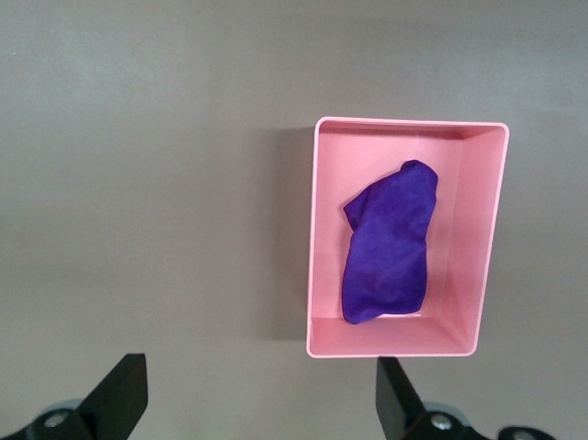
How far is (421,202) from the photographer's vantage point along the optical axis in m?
0.565

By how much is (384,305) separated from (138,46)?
1.695 ft

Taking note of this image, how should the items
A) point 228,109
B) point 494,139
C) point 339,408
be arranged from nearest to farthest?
point 494,139 < point 228,109 < point 339,408

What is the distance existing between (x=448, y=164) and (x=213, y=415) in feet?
1.844

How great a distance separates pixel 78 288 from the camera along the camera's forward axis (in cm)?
59.4

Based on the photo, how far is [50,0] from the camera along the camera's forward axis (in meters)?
0.504

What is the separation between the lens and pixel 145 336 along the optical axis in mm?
619

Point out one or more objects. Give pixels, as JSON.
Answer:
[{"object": "pink bin", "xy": [315, 242]}]

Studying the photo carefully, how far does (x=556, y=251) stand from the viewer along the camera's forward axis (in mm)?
628

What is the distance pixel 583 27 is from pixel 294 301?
1.897 feet

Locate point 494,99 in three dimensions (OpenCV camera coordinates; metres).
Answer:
(0.292, -0.176, 0.567)

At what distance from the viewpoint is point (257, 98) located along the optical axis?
54.7 cm

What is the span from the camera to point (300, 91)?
548 millimetres

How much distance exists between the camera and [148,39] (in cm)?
52.1

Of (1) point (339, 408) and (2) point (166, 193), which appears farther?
(1) point (339, 408)

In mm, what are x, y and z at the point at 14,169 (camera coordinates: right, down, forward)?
(-397, -72, 548)

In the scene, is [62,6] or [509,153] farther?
[509,153]

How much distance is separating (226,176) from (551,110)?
0.489 m
